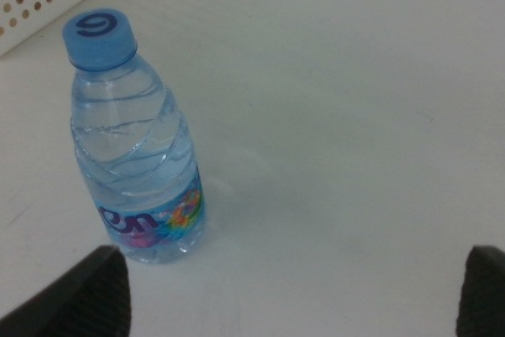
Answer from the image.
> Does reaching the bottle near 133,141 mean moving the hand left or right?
left
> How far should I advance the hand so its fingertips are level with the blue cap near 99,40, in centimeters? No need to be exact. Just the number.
16
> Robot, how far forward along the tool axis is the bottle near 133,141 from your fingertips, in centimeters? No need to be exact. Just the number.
17
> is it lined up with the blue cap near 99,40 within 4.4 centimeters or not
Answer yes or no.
No
